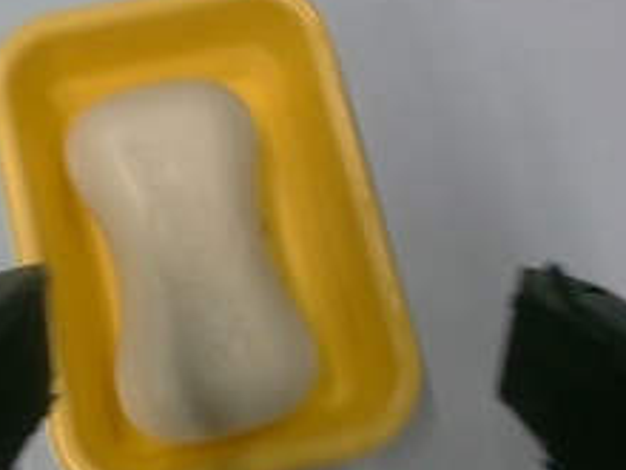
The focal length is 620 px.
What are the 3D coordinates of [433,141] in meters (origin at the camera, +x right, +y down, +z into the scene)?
(0.038, -0.030, 0.213)

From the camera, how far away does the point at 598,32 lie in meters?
0.23

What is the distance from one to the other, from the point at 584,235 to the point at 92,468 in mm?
169

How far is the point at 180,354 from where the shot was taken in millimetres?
142

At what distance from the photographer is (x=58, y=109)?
17.0cm

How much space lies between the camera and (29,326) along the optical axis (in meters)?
0.07

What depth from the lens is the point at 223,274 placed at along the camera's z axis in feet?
0.48

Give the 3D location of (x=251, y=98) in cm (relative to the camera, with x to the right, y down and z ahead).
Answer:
(-1.9, -4.1, 18.9)

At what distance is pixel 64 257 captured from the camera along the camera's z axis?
156 millimetres

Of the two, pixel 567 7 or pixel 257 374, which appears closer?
pixel 257 374

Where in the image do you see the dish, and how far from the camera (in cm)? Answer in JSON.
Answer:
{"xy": [27, 118], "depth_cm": 15.8}

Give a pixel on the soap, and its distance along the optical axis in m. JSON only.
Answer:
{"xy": [197, 263], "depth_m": 0.146}

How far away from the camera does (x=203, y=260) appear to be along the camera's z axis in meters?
0.15

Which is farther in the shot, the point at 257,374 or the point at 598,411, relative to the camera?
the point at 257,374

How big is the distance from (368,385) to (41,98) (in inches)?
4.67

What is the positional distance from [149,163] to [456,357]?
113 millimetres

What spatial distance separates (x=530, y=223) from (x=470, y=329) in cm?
4.1

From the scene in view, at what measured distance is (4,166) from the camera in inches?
5.88

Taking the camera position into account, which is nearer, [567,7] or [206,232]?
[206,232]
